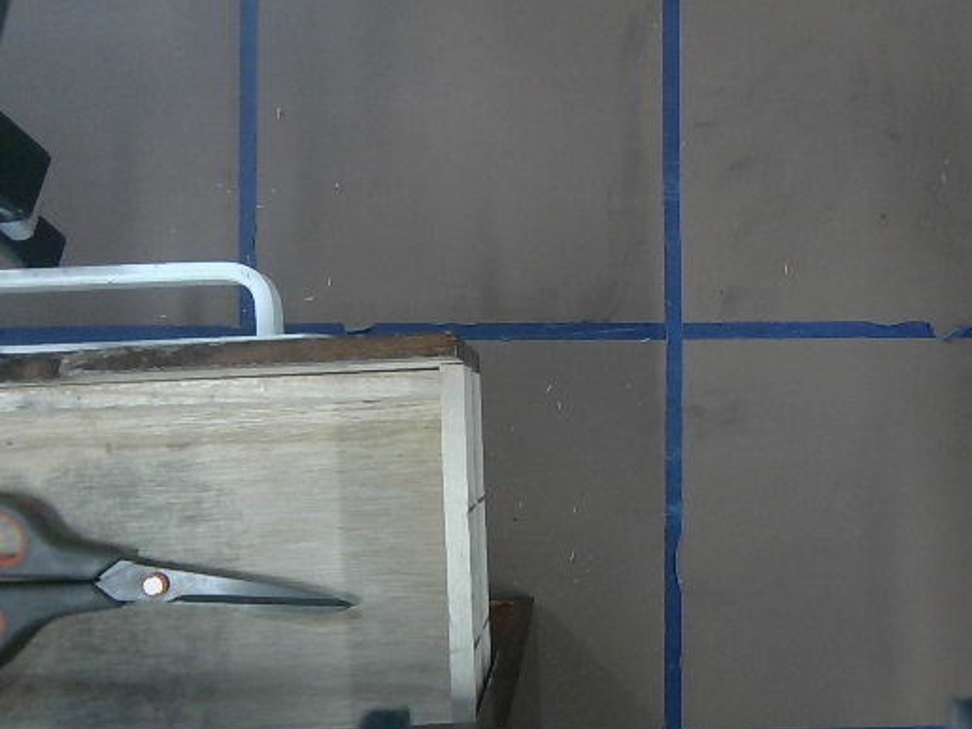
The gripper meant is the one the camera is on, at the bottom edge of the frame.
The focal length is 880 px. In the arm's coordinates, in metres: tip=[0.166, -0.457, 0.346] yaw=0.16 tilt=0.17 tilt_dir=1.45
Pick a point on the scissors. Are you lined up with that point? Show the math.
Scissors: at (65, 575)
Going straight down, the gripper lands at: (606, 546)
Gap right in the picture ~ -0.230 m
Gap up in the picture ~ 0.007 m (measured in the arm's xy plane; from this camera angle, the point appears below the landing spot)
Picture right, in the arm's axes = (cos(yaw), sin(yaw)) = (cos(0.16), sin(0.16)) = (0.987, 0.159)
Picture up, in the arm's axes = (-sin(yaw), cos(yaw)) = (-0.159, 0.987)
Move = gap right * picture right + gap up * picture up = -0.230 * (0.987, 0.159) + 0.007 * (-0.159, 0.987) = (-0.228, -0.030) m
Goal = tip + move = (0.166, -0.457) + (-0.228, -0.030) = (-0.062, -0.487) m
Distance to move = sqrt((-0.228)**2 + (-0.030)**2) = 0.230 m
Lined up (within 0.02 m)? 0.230 >= 0.02, so no
